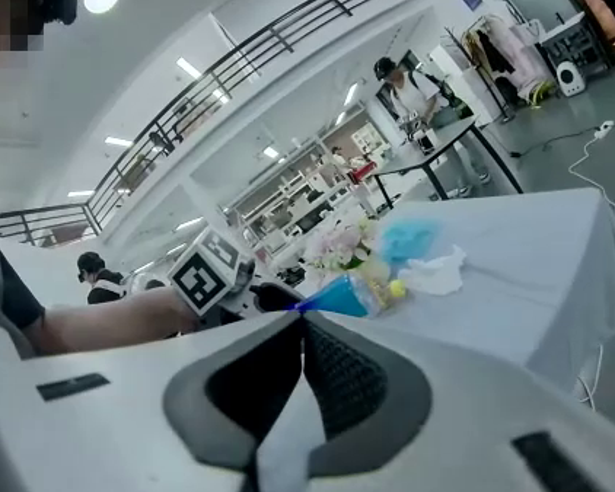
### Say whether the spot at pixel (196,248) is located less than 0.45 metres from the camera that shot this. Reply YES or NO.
YES

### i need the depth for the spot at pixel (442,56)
2.62 metres

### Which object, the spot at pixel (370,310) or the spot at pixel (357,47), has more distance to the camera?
the spot at pixel (357,47)

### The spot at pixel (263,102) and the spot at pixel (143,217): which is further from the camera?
the spot at pixel (143,217)

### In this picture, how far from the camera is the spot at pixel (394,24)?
2.40 metres

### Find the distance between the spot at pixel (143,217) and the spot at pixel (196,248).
4.28 metres

